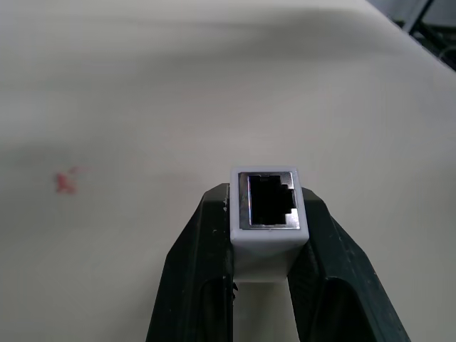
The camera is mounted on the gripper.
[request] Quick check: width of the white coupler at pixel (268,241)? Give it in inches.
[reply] 0.7 in
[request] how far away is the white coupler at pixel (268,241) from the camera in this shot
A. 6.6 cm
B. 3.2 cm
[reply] A
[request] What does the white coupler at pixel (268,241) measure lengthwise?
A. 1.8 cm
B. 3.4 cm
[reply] B
